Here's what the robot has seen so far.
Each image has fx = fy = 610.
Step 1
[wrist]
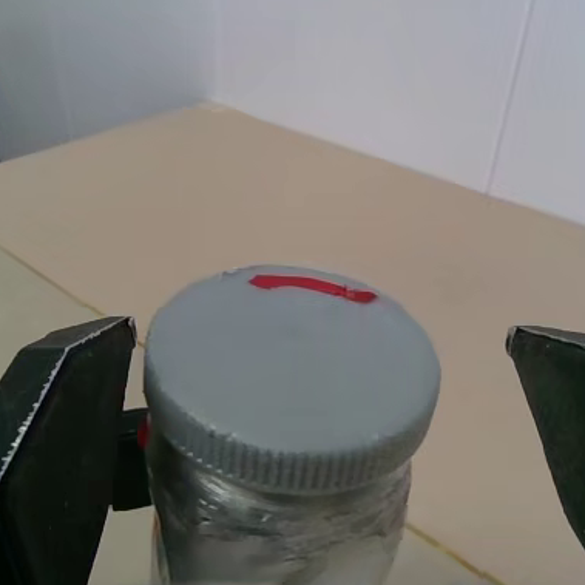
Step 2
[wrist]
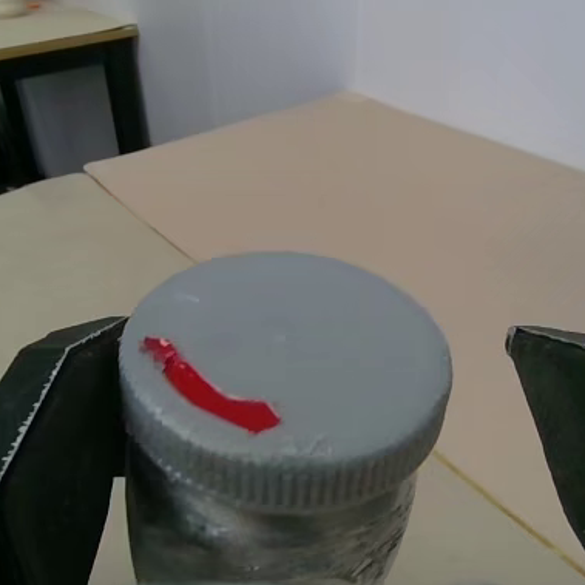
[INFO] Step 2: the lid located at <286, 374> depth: 7.7 cm
